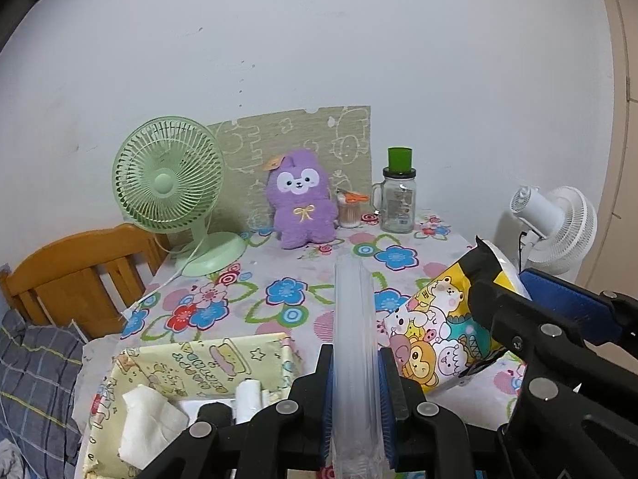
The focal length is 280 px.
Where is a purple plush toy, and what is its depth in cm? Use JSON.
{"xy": [298, 192], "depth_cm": 56.2}
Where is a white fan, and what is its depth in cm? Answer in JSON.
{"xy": [560, 219], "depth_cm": 64.3}
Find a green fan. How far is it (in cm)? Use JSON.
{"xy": [167, 168], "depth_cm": 36.0}
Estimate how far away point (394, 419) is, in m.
0.072
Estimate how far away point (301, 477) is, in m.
0.145
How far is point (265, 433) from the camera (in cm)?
6.5
